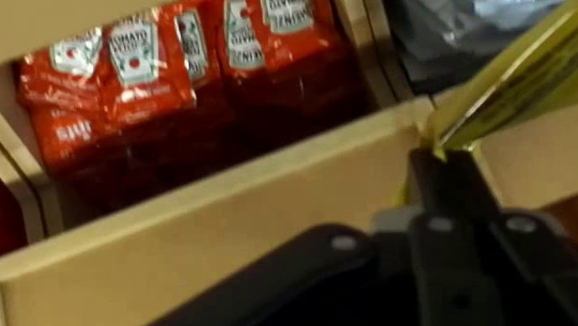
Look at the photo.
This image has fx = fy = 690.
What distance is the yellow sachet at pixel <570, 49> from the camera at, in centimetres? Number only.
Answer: 14.1
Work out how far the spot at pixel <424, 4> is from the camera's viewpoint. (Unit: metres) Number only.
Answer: 0.282
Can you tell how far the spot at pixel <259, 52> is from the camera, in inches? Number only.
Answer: 12.5
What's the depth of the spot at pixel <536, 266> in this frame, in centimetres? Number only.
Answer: 11.2
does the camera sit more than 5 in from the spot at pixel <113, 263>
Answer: yes
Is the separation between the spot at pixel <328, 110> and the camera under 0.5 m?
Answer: yes
